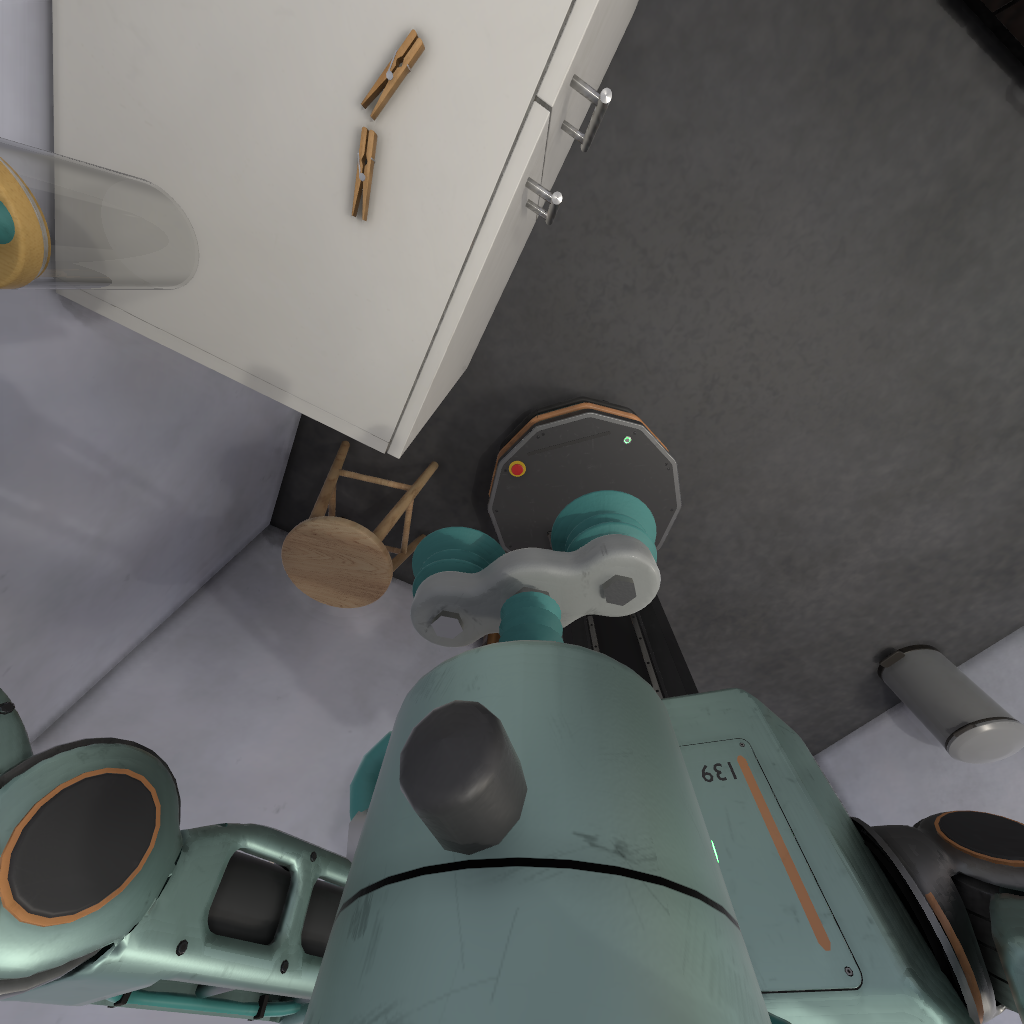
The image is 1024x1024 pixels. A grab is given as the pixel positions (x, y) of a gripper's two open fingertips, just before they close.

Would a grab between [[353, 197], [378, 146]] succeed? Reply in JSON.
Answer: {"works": false, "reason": "too_narrow"}

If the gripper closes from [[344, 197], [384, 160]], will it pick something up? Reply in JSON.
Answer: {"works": false, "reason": "slips"}

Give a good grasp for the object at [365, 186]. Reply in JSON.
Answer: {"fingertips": [[345, 168], [383, 183]]}

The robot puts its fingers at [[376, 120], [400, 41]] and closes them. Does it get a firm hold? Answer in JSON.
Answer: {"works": false, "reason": "too_narrow"}

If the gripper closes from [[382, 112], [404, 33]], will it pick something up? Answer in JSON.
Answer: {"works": false, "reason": "too_narrow"}

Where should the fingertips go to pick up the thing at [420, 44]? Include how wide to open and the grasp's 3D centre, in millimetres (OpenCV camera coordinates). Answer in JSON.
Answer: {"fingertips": [[375, 53], [408, 98]], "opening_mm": 39, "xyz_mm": [-108, -395, 368]}

